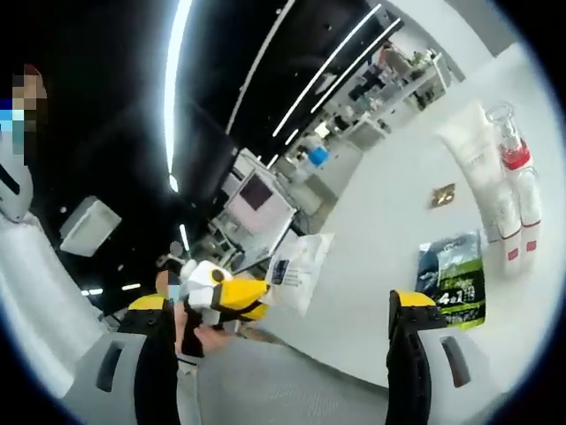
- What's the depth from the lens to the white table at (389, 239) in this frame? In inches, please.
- 14.3 in
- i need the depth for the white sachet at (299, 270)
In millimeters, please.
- 133 mm
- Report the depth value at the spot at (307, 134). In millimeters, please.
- 4859 mm
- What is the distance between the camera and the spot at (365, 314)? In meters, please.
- 0.260 m
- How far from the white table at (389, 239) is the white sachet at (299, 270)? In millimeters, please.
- 324 mm
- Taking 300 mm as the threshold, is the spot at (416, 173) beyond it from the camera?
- yep
